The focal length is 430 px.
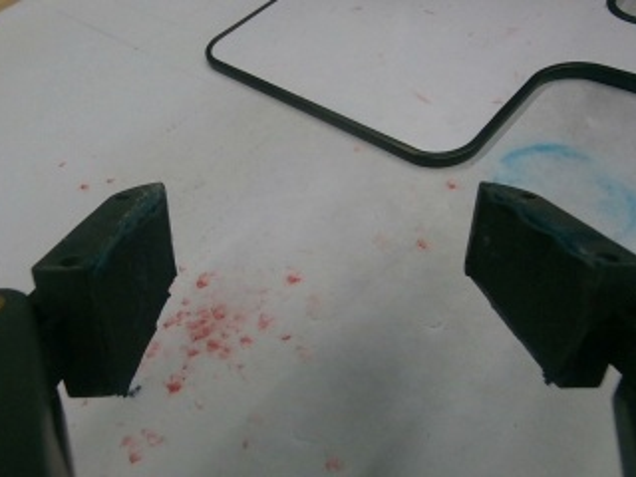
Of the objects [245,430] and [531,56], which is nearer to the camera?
[245,430]

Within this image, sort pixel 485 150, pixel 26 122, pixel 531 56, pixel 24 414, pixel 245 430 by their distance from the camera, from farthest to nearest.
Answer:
pixel 26 122 > pixel 531 56 > pixel 485 150 > pixel 245 430 > pixel 24 414

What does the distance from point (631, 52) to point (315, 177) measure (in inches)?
5.68

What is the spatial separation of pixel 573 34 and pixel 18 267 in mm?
258

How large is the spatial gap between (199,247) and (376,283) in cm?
6.7

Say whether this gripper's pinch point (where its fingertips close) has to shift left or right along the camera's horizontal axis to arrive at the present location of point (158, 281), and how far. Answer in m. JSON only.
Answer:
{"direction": "left", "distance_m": 0.037}

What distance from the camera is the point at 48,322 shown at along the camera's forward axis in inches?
2.84

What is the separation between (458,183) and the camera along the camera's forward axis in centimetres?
16.3

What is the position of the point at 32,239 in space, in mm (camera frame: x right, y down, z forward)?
(-118, 0, 172)

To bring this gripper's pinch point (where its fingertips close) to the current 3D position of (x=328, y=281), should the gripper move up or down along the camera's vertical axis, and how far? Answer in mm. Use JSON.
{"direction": "down", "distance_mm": 19}

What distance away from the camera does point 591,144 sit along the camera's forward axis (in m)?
0.166

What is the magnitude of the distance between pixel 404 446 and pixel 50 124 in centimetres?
22.5

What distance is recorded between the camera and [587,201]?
0.496ft

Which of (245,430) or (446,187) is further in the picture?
(446,187)

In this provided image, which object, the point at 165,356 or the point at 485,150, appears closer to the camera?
the point at 165,356

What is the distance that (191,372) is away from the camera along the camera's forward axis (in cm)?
13.2

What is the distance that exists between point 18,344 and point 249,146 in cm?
14.0

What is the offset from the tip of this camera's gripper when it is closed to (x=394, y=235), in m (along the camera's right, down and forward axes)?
(0.027, 0.003, 0.045)

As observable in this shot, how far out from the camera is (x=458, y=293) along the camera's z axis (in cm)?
13.8

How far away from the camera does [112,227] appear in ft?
0.272

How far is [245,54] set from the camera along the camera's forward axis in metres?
0.227

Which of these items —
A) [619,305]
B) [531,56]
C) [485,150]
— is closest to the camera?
[619,305]

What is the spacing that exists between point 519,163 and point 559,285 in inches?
3.84

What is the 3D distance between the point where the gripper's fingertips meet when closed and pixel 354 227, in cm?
5.1

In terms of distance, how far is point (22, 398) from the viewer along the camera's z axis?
0.053 metres

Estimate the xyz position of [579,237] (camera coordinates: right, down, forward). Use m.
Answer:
(0.047, 0.000, 0.079)

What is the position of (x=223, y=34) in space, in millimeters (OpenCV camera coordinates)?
(-54, -115, 241)
